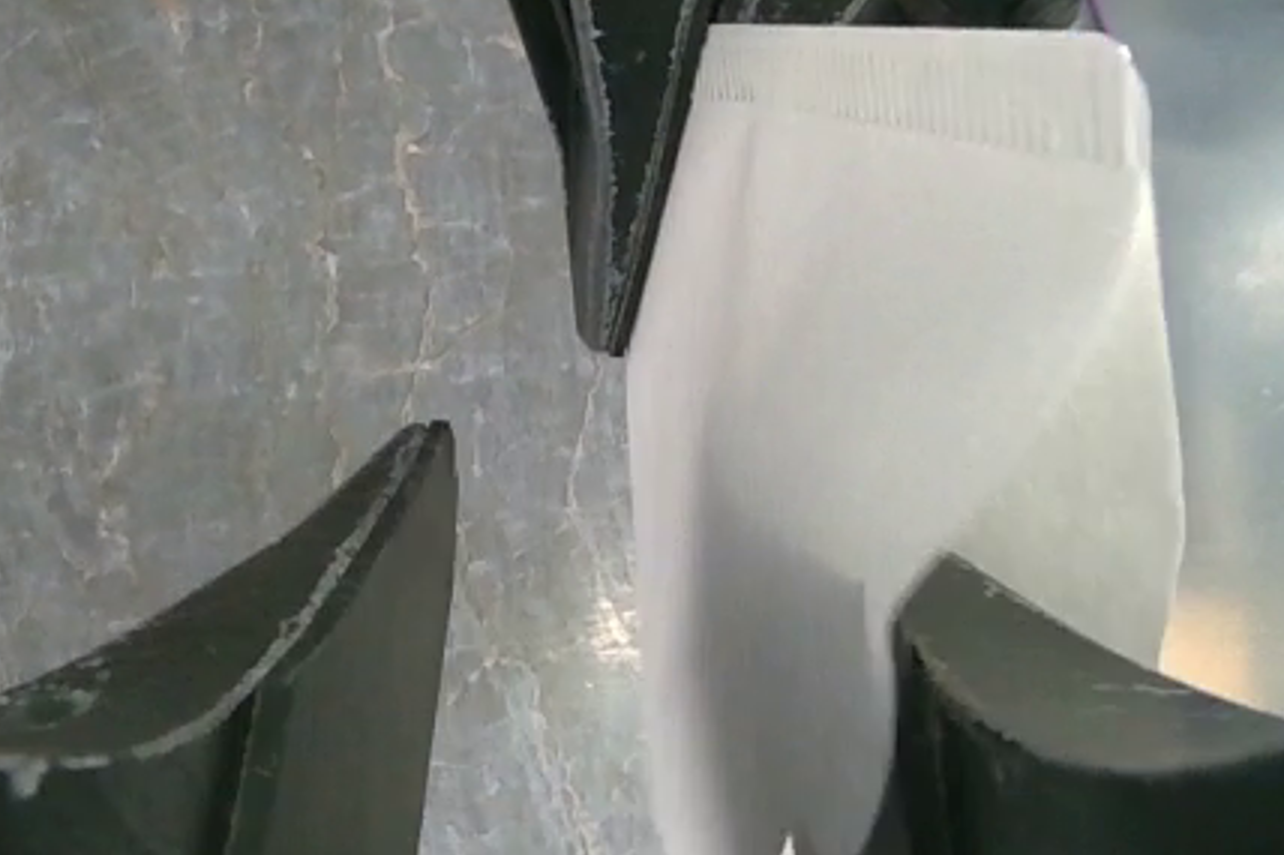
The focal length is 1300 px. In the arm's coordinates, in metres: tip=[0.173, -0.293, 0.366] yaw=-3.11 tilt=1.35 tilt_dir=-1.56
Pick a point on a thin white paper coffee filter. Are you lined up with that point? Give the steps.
Thin white paper coffee filter: pixel (904, 316)
Going straight down, the gripper lands at: (540, 790)
Gap right in the picture ≈ 0.022 m
Gap up in the picture ≈ -0.004 m
Picture right, in the arm's axes = (cos(yaw), sin(yaw)) = (cos(-3.11), sin(-3.11)) = (-1.000, -0.032)
Picture up, in the arm's axes = (-sin(yaw), cos(yaw)) = (0.032, -1.000)
Move = gap right * picture right + gap up * picture up = 0.022 * (-1.000, -0.032) + (-0.004) * (0.032, -1.000) = (-0.022, 0.003) m
Target = tip + move = (0.173, -0.293) + (-0.022, 0.003) = (0.151, -0.290) m
Length of the move = sqrt((-0.022)^2 + 0.003^2) = 0.022 m
Lined up (within 0.02 m)? 0.022 >= 0.02, so no
